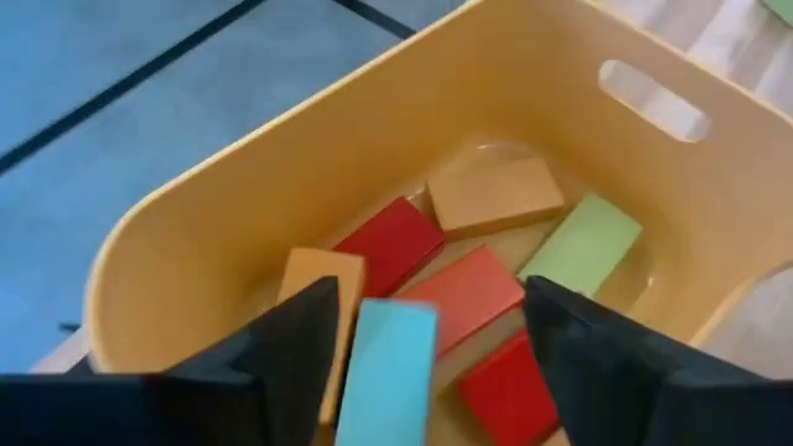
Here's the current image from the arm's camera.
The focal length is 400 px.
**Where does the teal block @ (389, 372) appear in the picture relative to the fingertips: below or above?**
below

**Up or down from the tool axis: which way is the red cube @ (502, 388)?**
down

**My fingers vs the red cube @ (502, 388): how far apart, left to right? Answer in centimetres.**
3cm to the right

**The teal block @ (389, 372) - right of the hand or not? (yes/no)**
no

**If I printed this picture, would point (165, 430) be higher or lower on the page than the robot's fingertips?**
lower

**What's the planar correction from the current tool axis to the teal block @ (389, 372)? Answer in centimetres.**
1cm to the left; 4cm down

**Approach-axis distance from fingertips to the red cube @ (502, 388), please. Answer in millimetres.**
about 24mm

